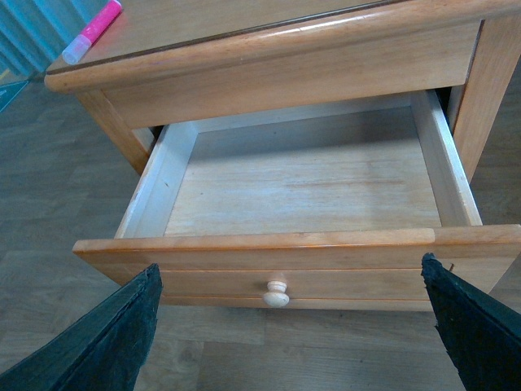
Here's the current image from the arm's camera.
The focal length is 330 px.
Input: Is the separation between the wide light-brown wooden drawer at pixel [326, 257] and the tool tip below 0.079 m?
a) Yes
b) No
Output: b
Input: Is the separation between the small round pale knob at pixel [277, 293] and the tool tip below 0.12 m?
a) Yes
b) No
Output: b
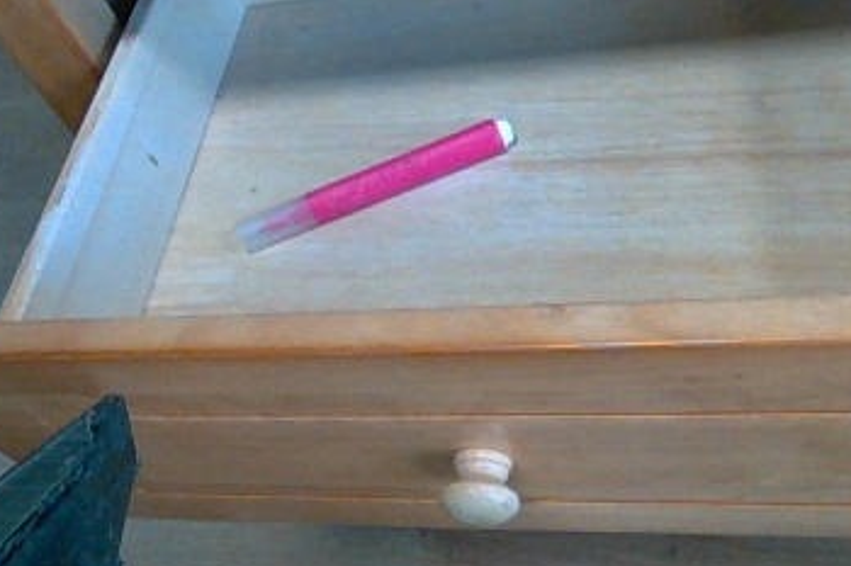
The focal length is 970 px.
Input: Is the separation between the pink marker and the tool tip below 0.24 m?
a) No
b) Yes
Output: a
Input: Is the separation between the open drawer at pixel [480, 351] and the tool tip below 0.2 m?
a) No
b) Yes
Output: b
